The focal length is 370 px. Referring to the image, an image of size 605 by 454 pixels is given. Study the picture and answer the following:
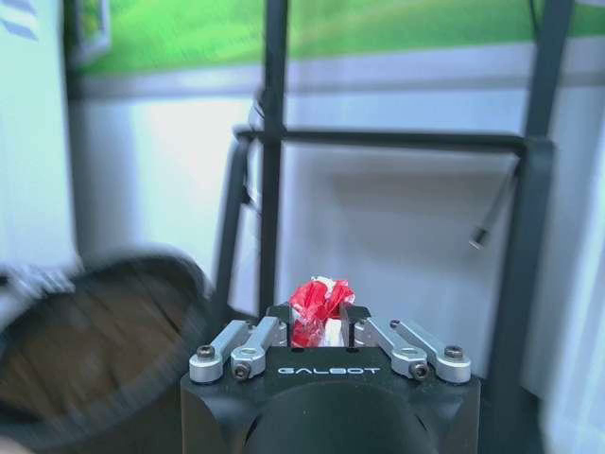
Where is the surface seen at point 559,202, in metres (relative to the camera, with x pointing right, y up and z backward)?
(0.504, 0.052, -0.708)

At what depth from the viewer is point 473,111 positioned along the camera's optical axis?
2.495 ft

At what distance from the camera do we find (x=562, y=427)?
625 millimetres

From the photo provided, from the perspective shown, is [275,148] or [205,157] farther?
[205,157]

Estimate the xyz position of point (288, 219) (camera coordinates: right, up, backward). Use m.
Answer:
(-0.025, 0.027, -1.013)

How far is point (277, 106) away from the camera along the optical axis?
32.39 inches

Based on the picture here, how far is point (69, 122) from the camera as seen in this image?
4.618 feet

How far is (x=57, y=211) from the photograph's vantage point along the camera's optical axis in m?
1.043

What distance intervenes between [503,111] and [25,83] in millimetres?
1123

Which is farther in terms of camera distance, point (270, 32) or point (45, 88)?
point (45, 88)

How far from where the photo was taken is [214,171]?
111.6 cm

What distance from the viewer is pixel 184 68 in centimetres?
111.1

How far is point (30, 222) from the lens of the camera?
985mm

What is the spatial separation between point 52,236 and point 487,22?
119.7cm

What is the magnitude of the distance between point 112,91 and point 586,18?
1.324 meters

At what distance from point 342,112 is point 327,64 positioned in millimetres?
121

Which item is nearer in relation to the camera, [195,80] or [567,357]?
[567,357]
